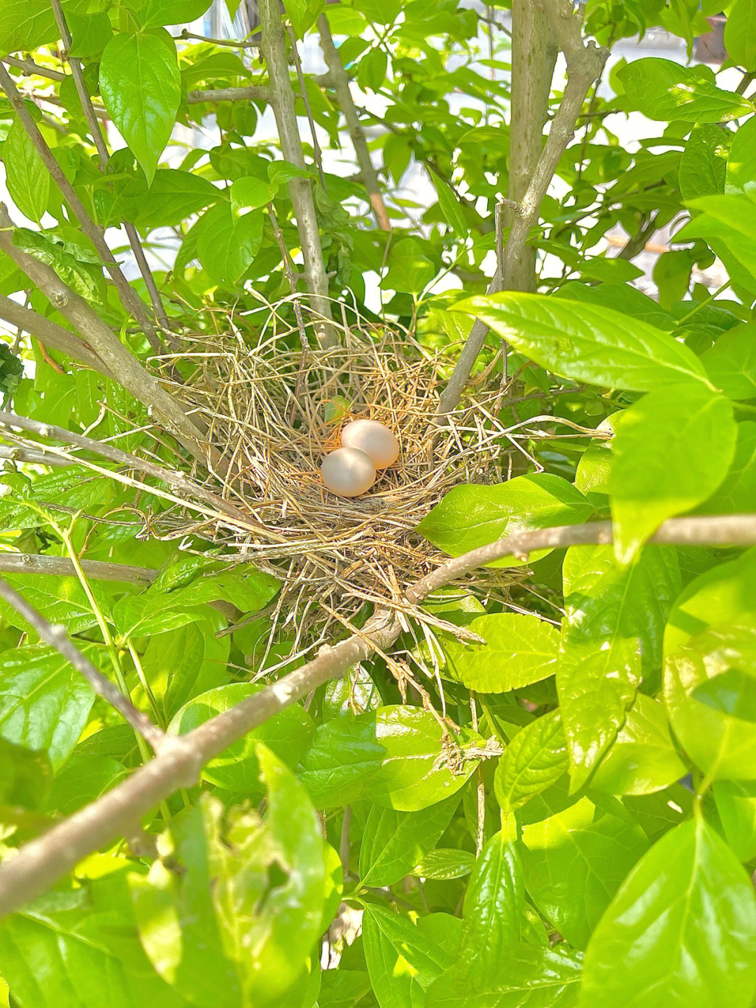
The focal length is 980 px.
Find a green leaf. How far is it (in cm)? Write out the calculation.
Pixel: (587, 342)
Endpoints: (454, 305), (703, 376)
Apparent size = sqrt((703 - 454)**2 + (376 - 305)**2) = 259 px
True size ~ 9.1 cm
Depth = focal length * true size / apparent size = 980 * 9.1 / 259 = 34.4 cm
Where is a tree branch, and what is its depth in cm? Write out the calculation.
Pixel: (353, 123)
Endpoints: (320, 16), (386, 230)
Apparent size = sqrt((386 - 320)**2 + (230 - 16)**2) = 224 px
True size ~ 16.4 cm
Depth = focal length * true size / apparent size = 980 * 16.4 / 224 = 71.7 cm
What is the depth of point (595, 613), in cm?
38.1
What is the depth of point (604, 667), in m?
0.373
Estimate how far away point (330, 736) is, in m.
0.427
